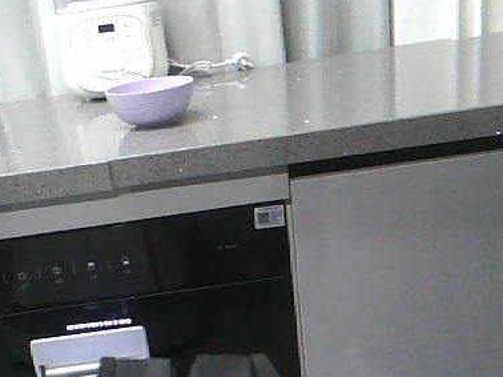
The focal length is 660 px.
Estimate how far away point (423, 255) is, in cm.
89.4
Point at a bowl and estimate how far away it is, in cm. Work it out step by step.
Position in the image: (151, 103)
Edges: (113, 109), (191, 96)
Span in pixels = sqrt((191 - 113)^2 + (109 - 96)^2) = 79 px
Physical span: about 11.4 cm
Depth = focal length * physical span / span in pixels = 660 * 11.4 / 79 = 95.2 cm
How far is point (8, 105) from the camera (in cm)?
136.8
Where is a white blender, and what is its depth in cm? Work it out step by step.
Position in the image: (112, 44)
Edges: (56, 16), (156, 1)
Span in pixels = sqrt((156 - 56)^2 + (16 - 1)^2) = 101 px
Physical span: about 18.7 cm
Depth = focal length * physical span / span in pixels = 660 * 18.7 / 101 = 122.2 cm
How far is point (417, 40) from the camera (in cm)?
141.5
